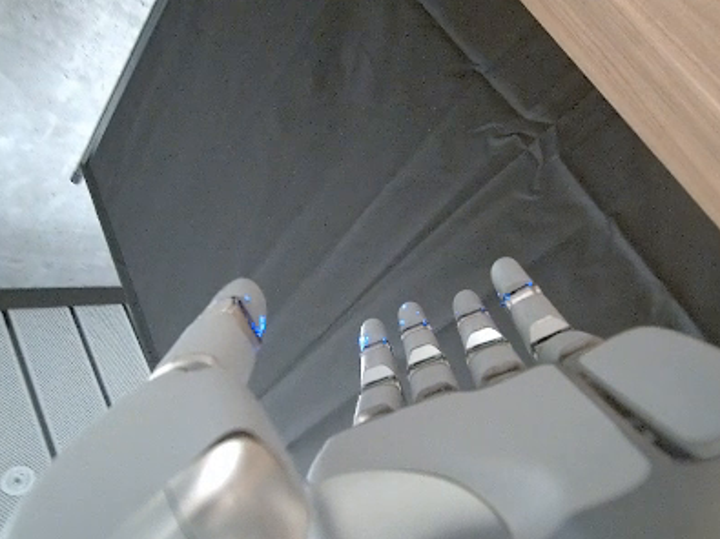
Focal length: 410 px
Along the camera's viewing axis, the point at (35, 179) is 115.9 centimeters out.
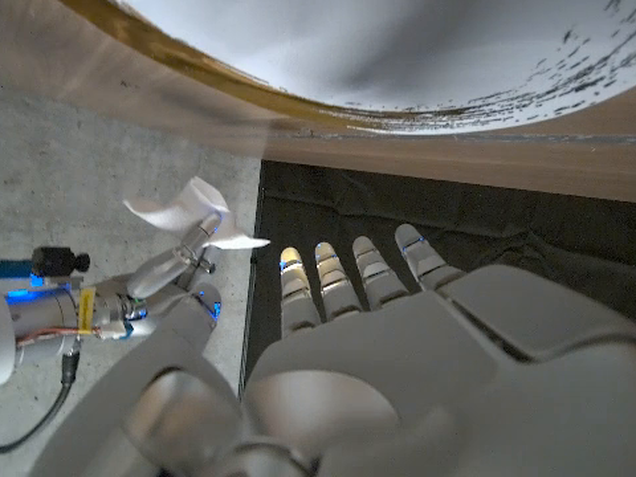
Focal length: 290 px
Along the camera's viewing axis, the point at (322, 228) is 78.4 centimeters out.
